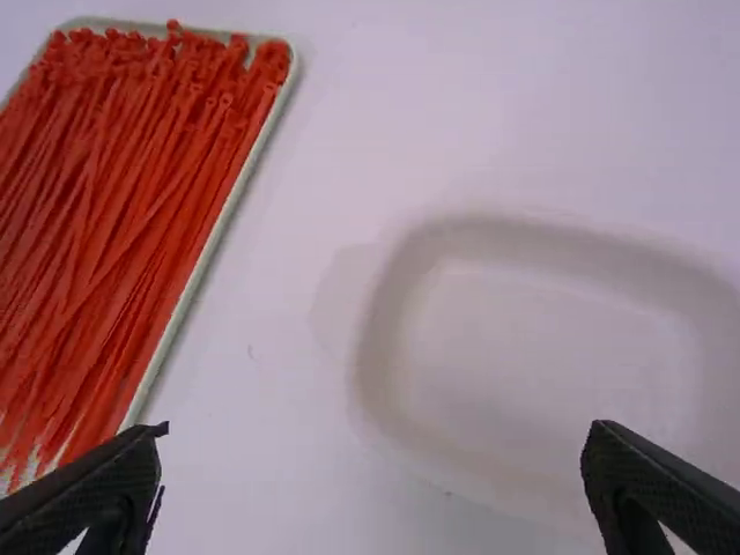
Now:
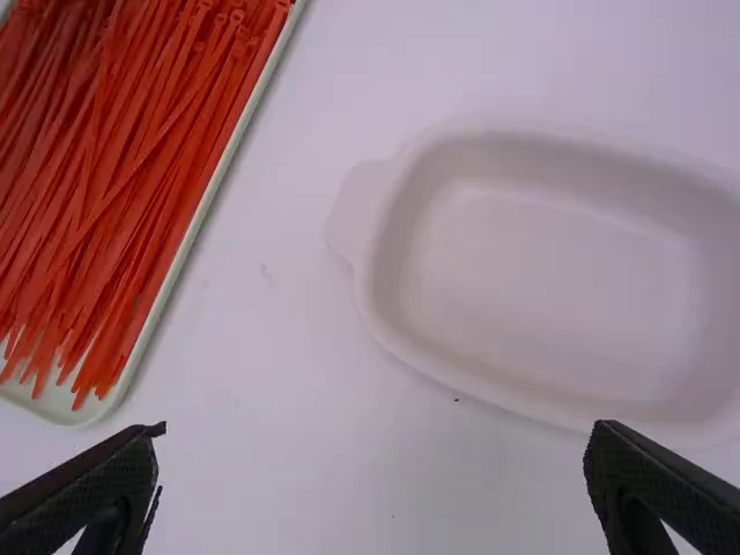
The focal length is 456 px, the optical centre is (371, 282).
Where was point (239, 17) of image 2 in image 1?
[228, 101]
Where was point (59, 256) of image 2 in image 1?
[44, 340]
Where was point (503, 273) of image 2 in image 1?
[493, 357]
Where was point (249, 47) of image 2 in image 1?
[237, 130]
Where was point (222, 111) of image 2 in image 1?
[211, 192]
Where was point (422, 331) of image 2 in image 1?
[411, 420]
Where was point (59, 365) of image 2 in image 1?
[38, 457]
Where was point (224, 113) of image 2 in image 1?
[213, 194]
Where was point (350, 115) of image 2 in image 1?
[337, 193]
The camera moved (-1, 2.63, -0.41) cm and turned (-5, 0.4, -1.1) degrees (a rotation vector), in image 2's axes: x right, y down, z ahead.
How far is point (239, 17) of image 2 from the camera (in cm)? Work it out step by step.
Match in image 1: (228, 101)
Lens distortion: small
With the camera's turn undone = (228, 101) rotated by (5, -0.4, 1.1) degrees = (223, 50)
Parallax in y = 50 - 17 = 33 px
Pixels from centre = 50 - 282 = -232 px
Depth = (focal length * move down - pixels from centre * move ahead) / parallax = (456 * 2.63 - (-232) * (-0.41)) / 33 = (1199.28 - 95.12) / 33 = 1104.16 / 33 = 33.5 cm
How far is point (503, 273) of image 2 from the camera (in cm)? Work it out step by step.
Match in image 1: (493, 357)
Lens distortion: small
With the camera's turn undone = (493, 357) rotated by (5, -0.4, 1.1) degrees = (487, 319)
Parallax in y = 319 - 273 = 46 px
Pixels from centre = 319 - 282 = 37 px
Depth = (focal length * move down - pixels from centre * move ahead) / parallax = (456 * 2.63 - 37 * (-0.41)) / 46 = (1199.28 - (-15.17)) / 46 = 1214.45 / 46 = 26.4 cm
